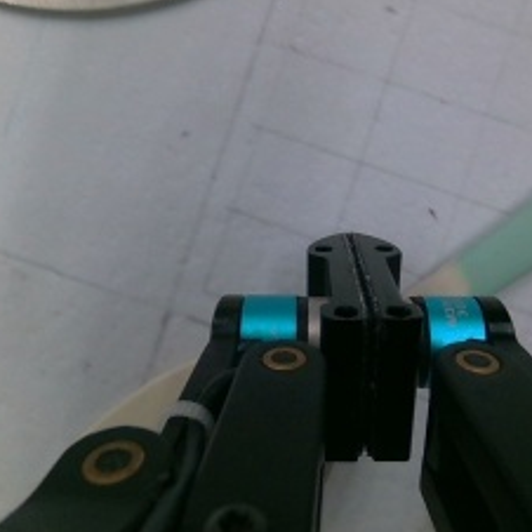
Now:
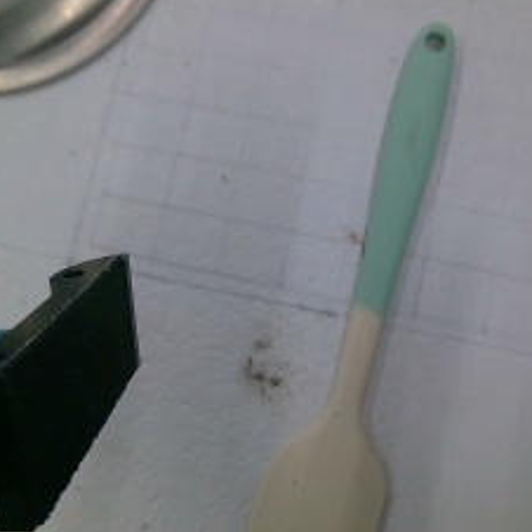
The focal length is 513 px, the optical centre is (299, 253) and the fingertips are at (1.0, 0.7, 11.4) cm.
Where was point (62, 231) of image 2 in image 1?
[158, 262]
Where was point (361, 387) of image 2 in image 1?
out of view
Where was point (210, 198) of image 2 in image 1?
[407, 243]
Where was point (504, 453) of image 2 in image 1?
out of view
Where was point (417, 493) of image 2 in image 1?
out of view
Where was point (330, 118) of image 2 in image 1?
out of view
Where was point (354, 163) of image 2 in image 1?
out of view
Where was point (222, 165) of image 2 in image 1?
[431, 191]
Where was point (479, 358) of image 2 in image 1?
out of view
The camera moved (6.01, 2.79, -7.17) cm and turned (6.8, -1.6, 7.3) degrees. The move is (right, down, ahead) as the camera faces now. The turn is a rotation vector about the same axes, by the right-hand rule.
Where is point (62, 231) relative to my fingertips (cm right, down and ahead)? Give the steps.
In image 1: (158, 262)
Lens distortion: small
With the camera's turn undone = (158, 262) rotated by (-6.8, 1.6, -7.3) degrees = (178, 340)
Parallax in x = 178 − 62 = 116 px
Pixels from centre = 178 − 299 = -121 px
Depth = (focal length × move right − pixels from centre × move ahead) ÷ parallax = (513 × 6.01 − (-121) × (-7.17)) ÷ 116 = (3083.13 − 867.57) ÷ 116 = 2215.56 ÷ 116 = 19.1 cm
Right of the camera = (x − centre x) × depth ÷ focal length = (62 − 299) × 19.1 ÷ 513 = -8.8 cm
Down from the camera = (y − centre y) × depth ÷ focal length = (231 − 253) × 19.1 ÷ 513 = -0.8 cm
From the fingertips = (right, down, depth) − fingertips = (-8.8, -0.8, 19.1) − (1.0, 0.7, 11.4) = (-9.8, -1.5, 7.7) cm
Between the fingers? no
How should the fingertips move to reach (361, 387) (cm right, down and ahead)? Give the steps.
In image 1: out of view, so can't triangulate
Depth by eye ≈ 17.5 cm
Right of the camera = (x − centre x) × depth ÷ focal length = (361 − 299) × 17.5 ÷ 513 = 2.1 cm
Down from the camera = (y − centre y) × depth ÷ focal length = (387 − 253) × 17.5 ÷ 513 = 4.6 cm
From the fingertips = (right, down, depth) − fingertips = (2.1, 4.6, 17.5) − (1.0, 0.7, 11.4) = (1.1, 3.9, 6.1) cm
Between the fingers? no
